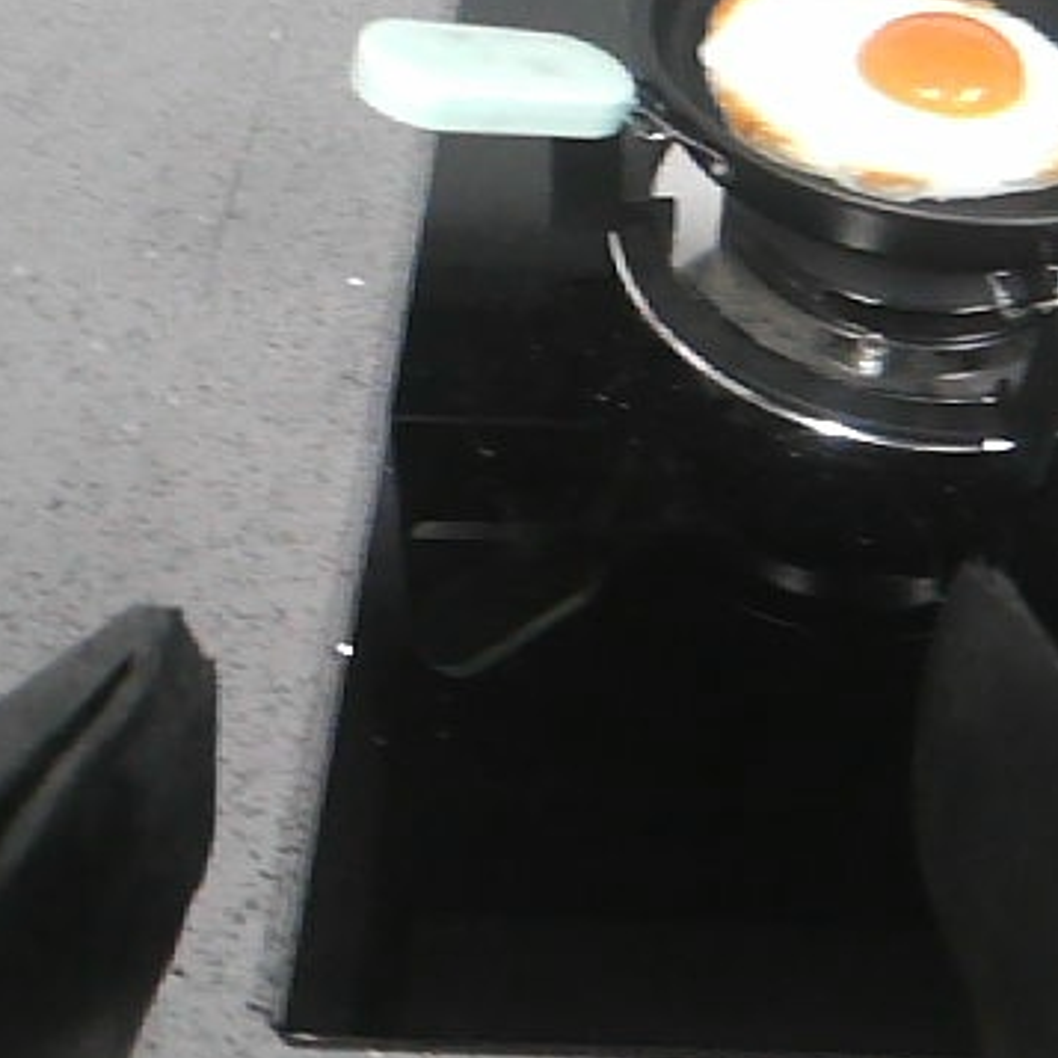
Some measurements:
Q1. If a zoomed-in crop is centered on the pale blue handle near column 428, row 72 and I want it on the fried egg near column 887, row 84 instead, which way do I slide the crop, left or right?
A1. right

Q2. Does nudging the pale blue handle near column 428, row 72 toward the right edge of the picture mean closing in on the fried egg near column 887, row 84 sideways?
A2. yes

